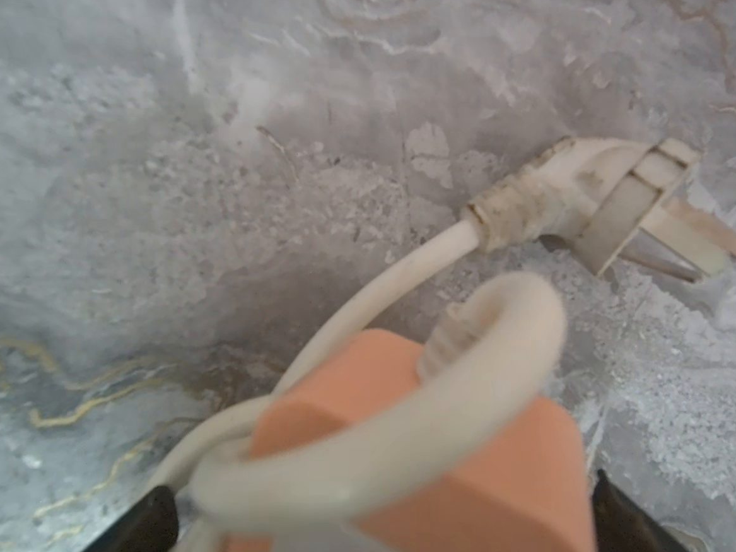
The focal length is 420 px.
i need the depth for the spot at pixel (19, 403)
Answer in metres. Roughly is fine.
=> 0.10
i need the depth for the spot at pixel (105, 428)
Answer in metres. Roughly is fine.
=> 0.10
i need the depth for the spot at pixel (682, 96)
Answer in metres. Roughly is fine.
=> 0.13
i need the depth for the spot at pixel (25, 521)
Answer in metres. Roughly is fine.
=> 0.10
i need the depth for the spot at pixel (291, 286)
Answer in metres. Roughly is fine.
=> 0.11
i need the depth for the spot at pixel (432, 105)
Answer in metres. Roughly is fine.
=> 0.11
